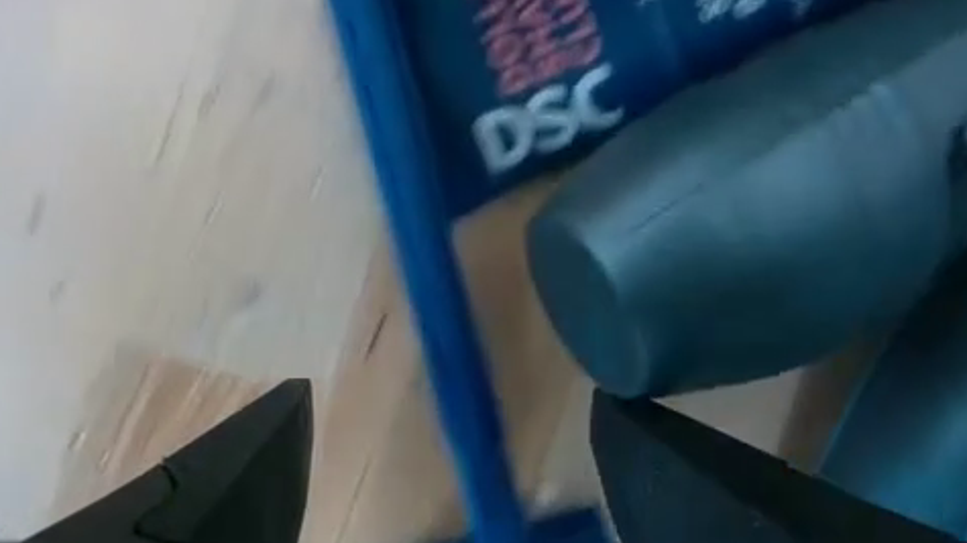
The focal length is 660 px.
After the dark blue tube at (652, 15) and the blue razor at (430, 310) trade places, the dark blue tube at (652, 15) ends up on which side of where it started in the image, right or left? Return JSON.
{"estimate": "left"}
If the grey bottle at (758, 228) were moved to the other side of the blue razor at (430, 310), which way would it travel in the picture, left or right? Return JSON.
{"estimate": "left"}
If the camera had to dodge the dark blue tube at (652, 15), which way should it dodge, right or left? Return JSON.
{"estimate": "left"}
